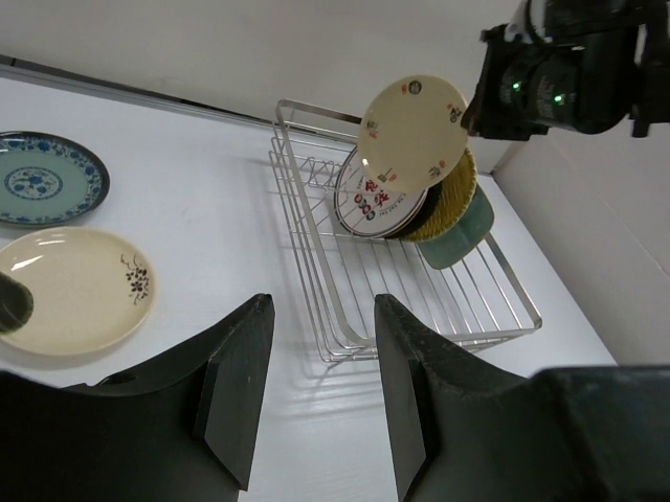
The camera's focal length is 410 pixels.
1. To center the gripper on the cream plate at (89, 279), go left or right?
left
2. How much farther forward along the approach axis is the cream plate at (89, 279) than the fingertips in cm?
17.1 centimeters
